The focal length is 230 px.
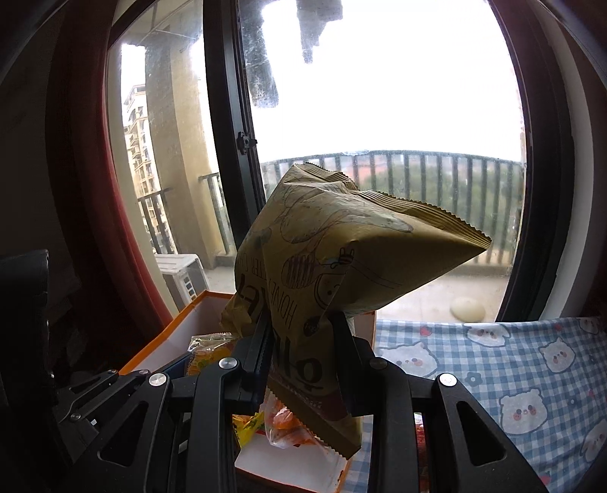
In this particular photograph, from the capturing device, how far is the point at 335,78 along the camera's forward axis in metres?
0.410

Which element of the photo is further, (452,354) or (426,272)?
(452,354)

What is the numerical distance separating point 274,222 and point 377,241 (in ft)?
0.186

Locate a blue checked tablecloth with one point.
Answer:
[531, 363]

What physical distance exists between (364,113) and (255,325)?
505mm

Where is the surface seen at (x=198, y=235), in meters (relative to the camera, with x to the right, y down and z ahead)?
(-1.098, -0.265, 2.302)

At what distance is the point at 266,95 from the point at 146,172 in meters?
2.375

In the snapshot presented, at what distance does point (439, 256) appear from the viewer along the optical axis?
0.267ft

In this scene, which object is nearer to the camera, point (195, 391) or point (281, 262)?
point (195, 391)

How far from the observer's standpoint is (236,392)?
0.068 m

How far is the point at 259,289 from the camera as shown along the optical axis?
0.410 feet

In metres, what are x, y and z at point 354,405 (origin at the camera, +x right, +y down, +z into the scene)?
(0.018, 0.049, 0.066)

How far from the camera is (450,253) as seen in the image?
8.1 cm

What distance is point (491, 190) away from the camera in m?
0.399

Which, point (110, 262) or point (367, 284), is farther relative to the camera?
point (110, 262)

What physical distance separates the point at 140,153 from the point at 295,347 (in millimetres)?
2880

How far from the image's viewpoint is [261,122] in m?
0.518

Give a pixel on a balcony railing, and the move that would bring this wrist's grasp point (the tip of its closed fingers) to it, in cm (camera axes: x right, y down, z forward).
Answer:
(436, 166), offset (30.2, -24.8, 30.5)

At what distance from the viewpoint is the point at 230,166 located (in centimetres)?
52.2
